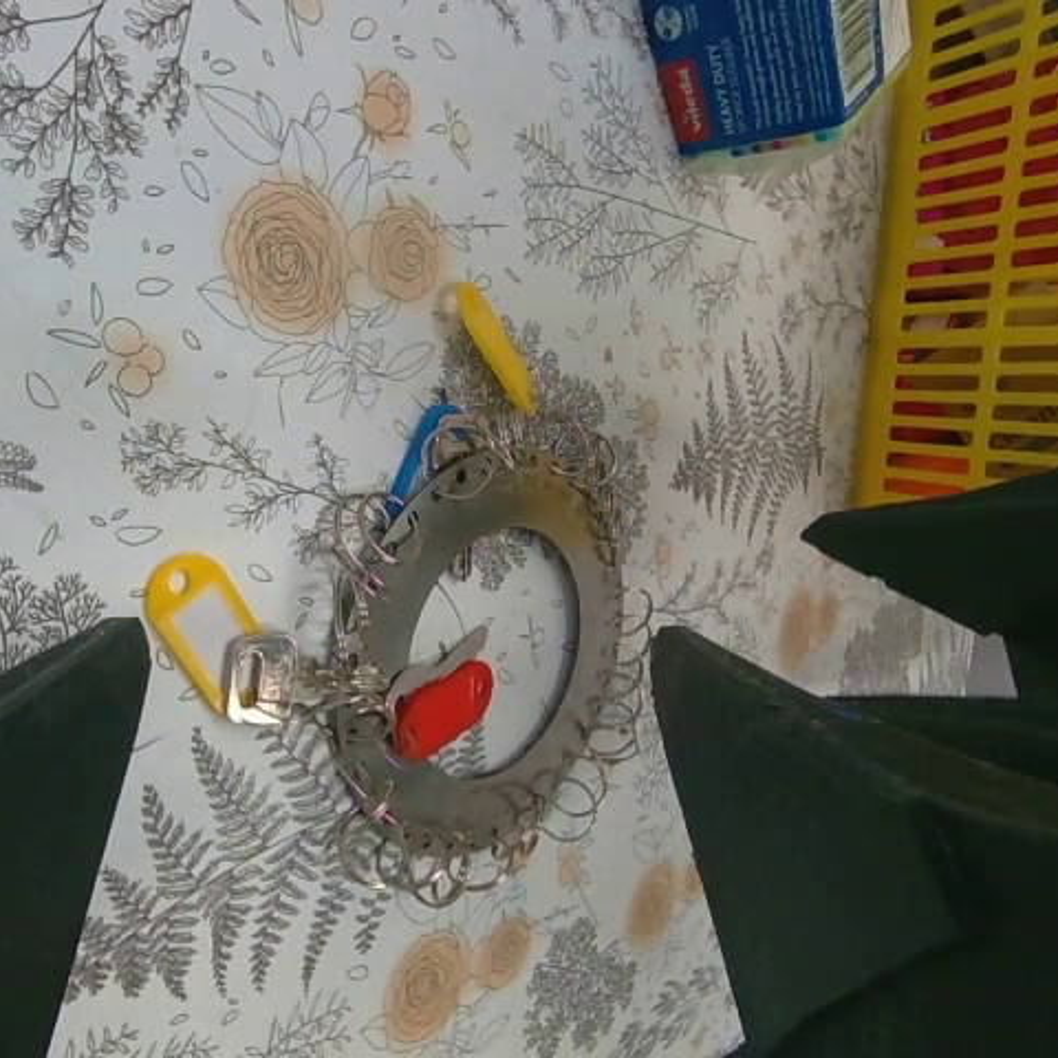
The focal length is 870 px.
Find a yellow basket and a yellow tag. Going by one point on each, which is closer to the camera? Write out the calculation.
Yellow basket: at (997, 364), depth ~ 43.8 cm
Yellow tag: at (197, 611), depth ~ 21.5 cm
Compare the depths: 21.5 < 43.8
Answer: yellow tag
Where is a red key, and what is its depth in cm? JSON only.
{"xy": [448, 706], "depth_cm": 27.4}
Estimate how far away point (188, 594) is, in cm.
21.3
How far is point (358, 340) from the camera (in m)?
0.241
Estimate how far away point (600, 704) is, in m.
0.340
